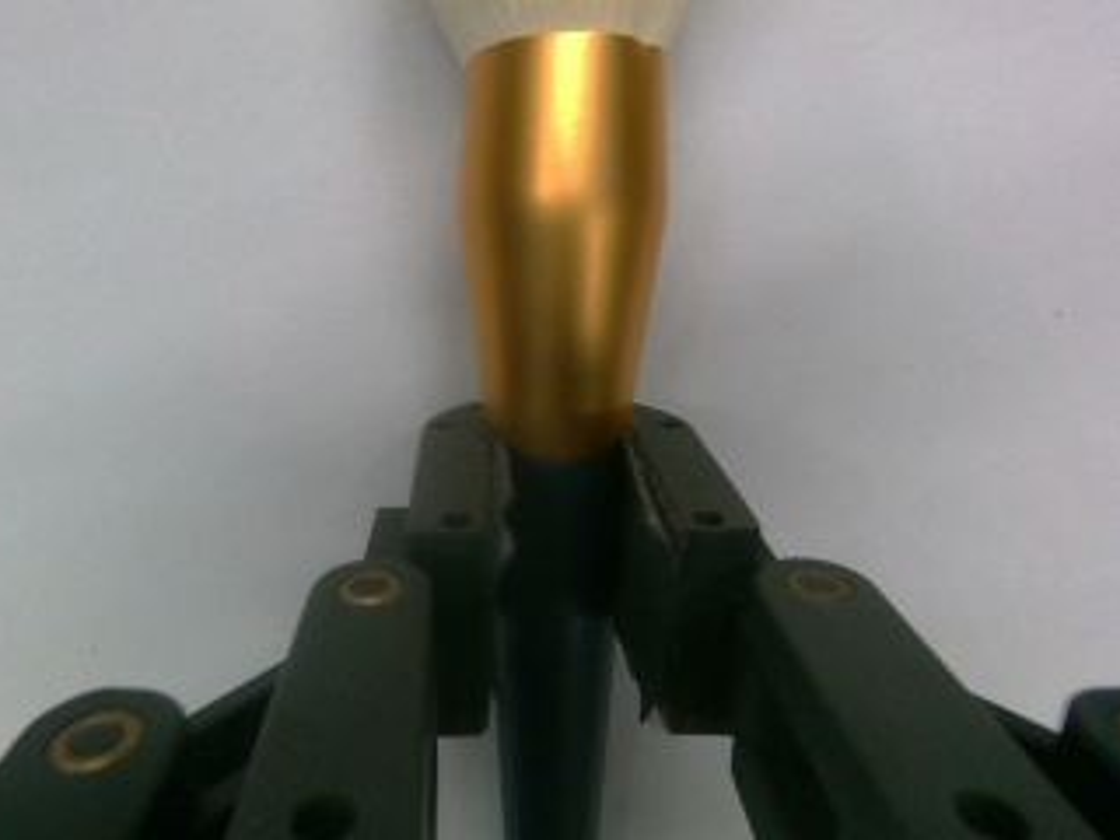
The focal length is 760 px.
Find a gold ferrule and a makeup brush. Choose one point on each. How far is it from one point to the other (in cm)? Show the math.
Gold ferrule: pixel (565, 117), depth ≈ 7.1 cm
Makeup brush: pixel (558, 57), depth ≈ 7.1 cm
Gap across the image ≈ 0.6 cm
Depth gap = 7.1 − 7.1 = 0.0 cm
Distance = √(gap across the image² + depth gap²) = √(0.6² + 0.0²) = 0.6 cm
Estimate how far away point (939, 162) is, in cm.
11.1
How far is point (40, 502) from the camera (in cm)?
10.8
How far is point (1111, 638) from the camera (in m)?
0.117
